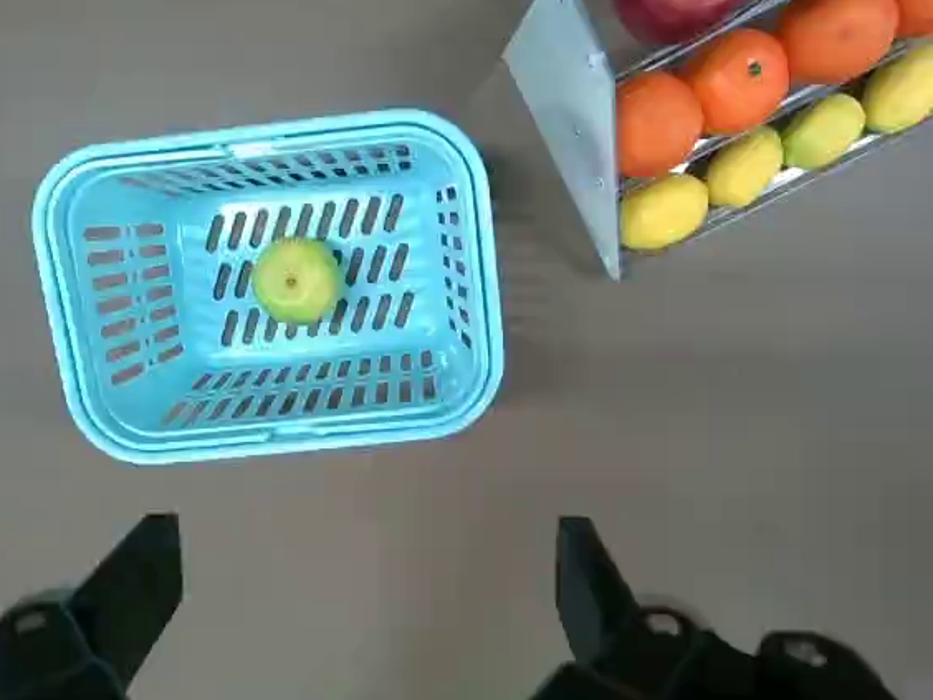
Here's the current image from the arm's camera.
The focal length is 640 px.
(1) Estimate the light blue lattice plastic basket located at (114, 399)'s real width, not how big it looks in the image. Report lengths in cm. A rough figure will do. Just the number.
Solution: 32
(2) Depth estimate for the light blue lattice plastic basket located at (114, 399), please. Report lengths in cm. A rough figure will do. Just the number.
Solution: 50
